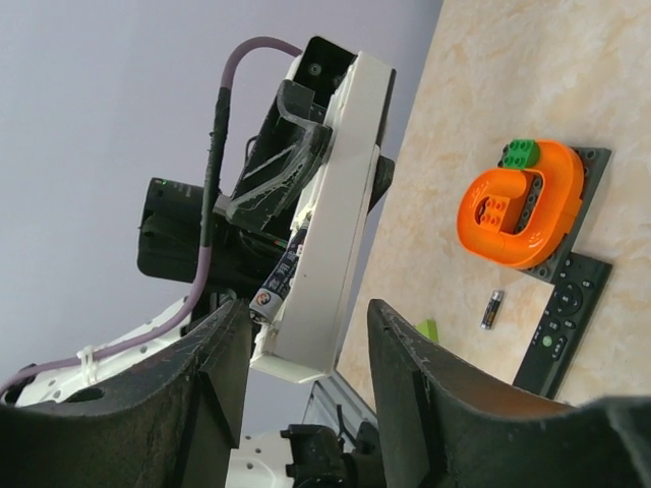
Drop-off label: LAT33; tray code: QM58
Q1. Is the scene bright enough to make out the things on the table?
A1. Yes, the lighting is soft and even, and the tabletop items are easy to see.

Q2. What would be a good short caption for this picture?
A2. Robot arm beside a tabletop of small objects

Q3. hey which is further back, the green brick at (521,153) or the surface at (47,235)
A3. the surface at (47,235)

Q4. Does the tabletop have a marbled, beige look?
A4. Yes, it's beige and marbled.

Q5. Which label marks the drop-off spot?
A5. The drop-off spot is labelled LAT33.

